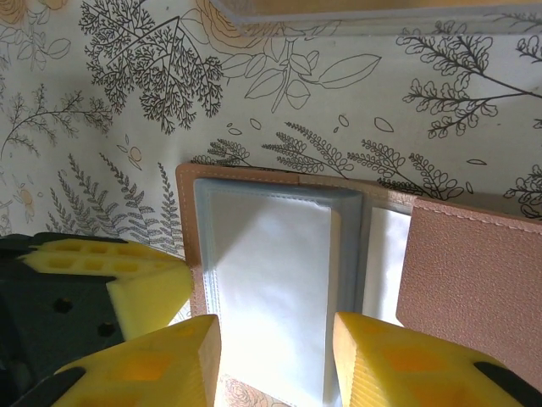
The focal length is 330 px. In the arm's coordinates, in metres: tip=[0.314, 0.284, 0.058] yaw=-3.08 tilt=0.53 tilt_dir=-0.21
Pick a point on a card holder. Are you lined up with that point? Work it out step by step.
Card holder: at (254, 246)
Spot straight below the gripper: (317, 280)
Gap right in the picture ~ -0.027 m
Gap up in the picture ~ 0.008 m
Picture right, in the arm's axes = (cos(yaw), sin(yaw)) = (cos(-3.08), sin(-3.08)) = (-0.998, -0.062)
Picture up, in the arm's axes = (-sin(yaw), cos(yaw)) = (0.062, -0.998)
Move = gap right * picture right + gap up * picture up = -0.027 * (-0.998, -0.062) + 0.008 * (0.062, -0.998) = (0.027, -0.006) m
Goal = tip + move = (0.314, 0.284) + (0.027, -0.006) = (0.341, 0.278) m
Length of the move = sqrt(0.027**2 + (-0.006)**2) = 0.028 m
Lined up (within 0.02 m)? 0.028 >= 0.02, so no
